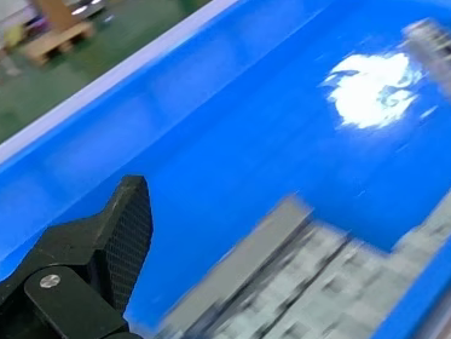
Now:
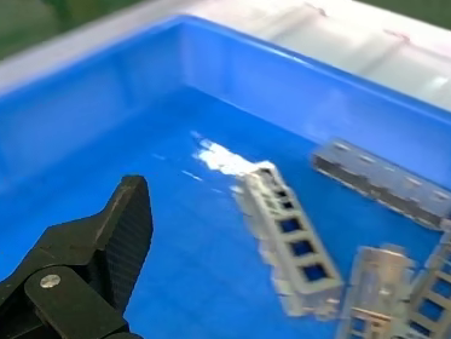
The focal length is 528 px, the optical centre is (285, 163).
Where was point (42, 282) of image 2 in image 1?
on the gripper
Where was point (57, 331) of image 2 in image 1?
on the gripper
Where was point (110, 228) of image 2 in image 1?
on the gripper
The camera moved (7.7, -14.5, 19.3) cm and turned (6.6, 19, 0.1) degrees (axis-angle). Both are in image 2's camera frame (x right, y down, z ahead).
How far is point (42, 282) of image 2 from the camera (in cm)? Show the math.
In image 1: it moves with the camera, so can't triangulate
Estimated depth ≈ 10.4 cm
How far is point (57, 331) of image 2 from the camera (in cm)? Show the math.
In image 1: it moves with the camera, so can't triangulate
Estimated depth ≈ 9.1 cm
